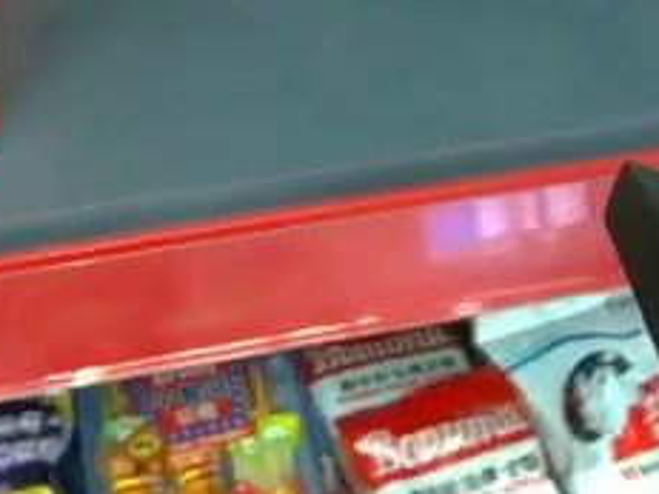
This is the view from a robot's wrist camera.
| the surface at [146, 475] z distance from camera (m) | 0.608 |
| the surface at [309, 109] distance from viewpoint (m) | 0.286 |
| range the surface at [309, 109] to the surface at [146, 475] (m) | 0.393 |
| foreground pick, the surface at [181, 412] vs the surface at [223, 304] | surface at [223, 304] |
